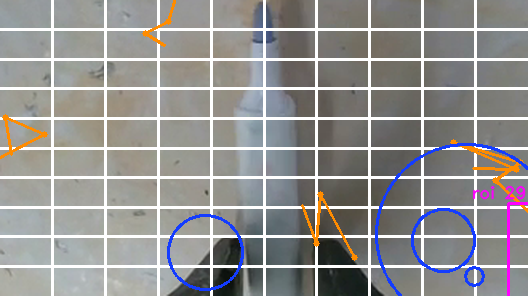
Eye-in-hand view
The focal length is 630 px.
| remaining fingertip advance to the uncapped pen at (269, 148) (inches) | 0.2 |
